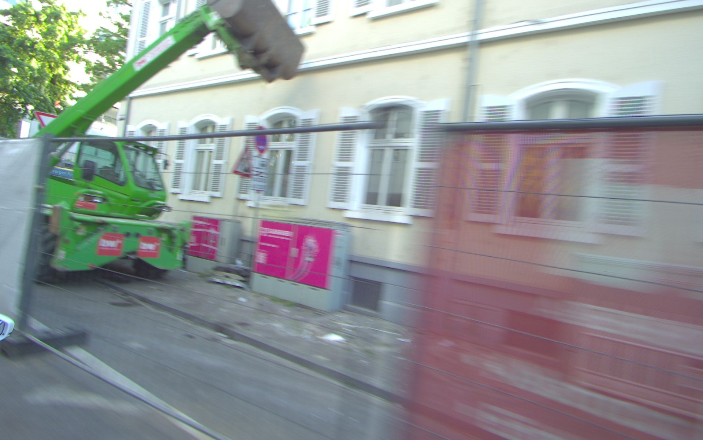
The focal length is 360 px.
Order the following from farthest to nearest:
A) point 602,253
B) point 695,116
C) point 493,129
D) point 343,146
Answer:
1. point 343,146
2. point 493,129
3. point 602,253
4. point 695,116

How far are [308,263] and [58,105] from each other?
96.1 feet

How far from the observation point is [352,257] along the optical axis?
23.0 feet

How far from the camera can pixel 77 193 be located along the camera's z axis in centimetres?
741

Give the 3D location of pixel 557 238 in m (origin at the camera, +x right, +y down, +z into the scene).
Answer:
(0.76, 0.03, 1.35)

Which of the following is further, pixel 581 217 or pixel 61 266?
pixel 61 266

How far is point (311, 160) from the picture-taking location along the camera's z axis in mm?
7781

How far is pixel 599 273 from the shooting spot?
1164 millimetres

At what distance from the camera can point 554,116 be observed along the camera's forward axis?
3.66 ft

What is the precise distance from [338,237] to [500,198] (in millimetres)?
5362

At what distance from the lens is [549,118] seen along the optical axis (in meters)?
1.20

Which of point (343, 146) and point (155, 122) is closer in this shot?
point (343, 146)

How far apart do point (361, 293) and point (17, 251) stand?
5.15 meters

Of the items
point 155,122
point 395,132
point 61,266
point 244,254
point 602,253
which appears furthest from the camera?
point 155,122

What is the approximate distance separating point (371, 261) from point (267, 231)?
231 cm

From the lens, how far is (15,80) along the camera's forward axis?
22.0 metres

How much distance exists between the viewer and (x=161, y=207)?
826cm

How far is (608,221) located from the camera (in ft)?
3.75

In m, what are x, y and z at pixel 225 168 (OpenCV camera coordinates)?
(-3.27, -1.52, 9.27)

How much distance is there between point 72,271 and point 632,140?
7.28m

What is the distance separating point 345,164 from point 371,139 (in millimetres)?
5605

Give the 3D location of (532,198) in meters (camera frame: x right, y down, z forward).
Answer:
(0.63, -0.11, 1.27)

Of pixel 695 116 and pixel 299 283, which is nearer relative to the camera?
pixel 695 116
